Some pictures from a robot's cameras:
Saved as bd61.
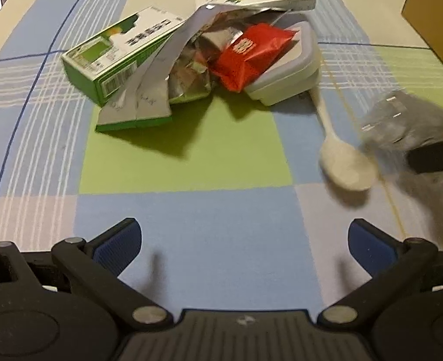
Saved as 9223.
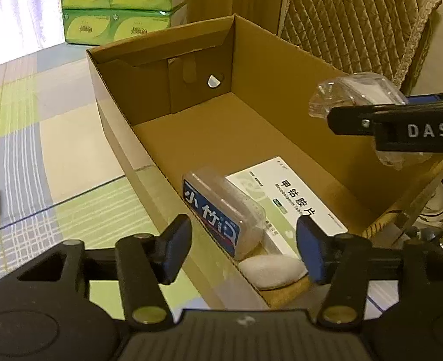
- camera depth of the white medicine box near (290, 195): 12.9 inches
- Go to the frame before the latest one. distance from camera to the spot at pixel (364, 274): 7.2 inches
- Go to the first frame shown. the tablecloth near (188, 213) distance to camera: 8.0 inches
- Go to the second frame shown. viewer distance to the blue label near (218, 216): 11.1 inches
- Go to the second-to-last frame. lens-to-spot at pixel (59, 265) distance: 3.4 inches
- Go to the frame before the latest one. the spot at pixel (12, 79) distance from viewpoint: 10.5 inches
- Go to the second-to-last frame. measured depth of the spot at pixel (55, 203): 7.9 inches
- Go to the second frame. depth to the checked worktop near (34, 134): 16.4 inches
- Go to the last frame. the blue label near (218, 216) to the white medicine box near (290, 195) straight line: 3.4 inches
